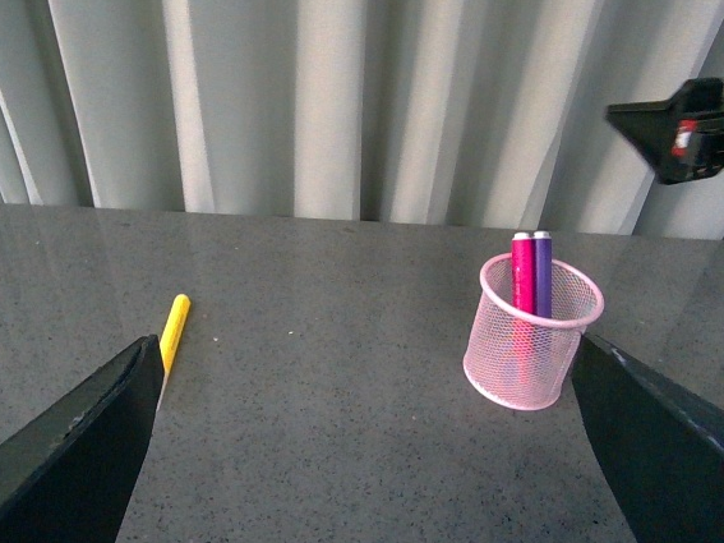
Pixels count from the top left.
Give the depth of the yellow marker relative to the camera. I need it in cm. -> 44.1
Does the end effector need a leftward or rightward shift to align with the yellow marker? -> left
